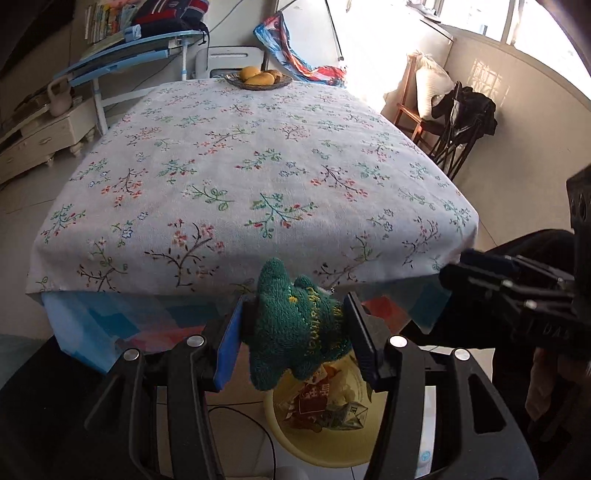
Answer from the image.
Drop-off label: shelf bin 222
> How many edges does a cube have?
Twelve edges
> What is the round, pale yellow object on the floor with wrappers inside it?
It is a bin holding some rubbish.
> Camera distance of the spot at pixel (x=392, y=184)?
22.1 centimetres
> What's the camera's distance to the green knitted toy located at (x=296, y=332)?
9.1 centimetres
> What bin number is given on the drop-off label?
Bin 222
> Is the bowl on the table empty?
No, it has yellowish items in it.
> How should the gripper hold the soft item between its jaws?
Gently, without squeezing too hard.
